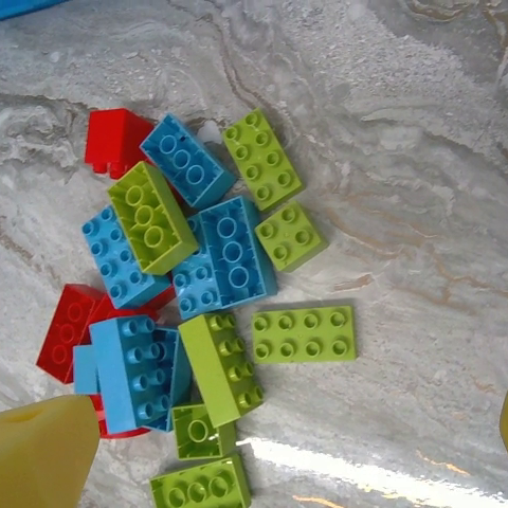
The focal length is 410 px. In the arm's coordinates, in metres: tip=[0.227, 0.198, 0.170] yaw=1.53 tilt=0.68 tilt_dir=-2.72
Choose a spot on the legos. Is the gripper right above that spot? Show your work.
Legos: at (183, 286)
Where the gripper would land: (391, 353)
Error right in the picture ≈ -0.123 m
Error up in the picture ≈ 0.043 m
Picture right, in the arm's axes = (cos(yaw), sin(yaw)) = (cos(1.53), sin(1.53)) = (0.041, 0.999)
Picture up, in the arm's axes = (-sin(yaw), cos(yaw)) = (-0.999, 0.041)
Move = error right · picture right + error up · picture up = -0.123 · (0.041, 0.999) + 0.043 · (-0.999, 0.041) = (-0.048, -0.121) m
Goal = tip + move = (0.227, 0.198) + (-0.048, -0.121) = (0.179, 0.077) m
Distance to move = √((-0.048)² + (-0.121)²) = 0.130 m
Lined up (within 0.02 m)? 0.130 ≥ 0.02, so no
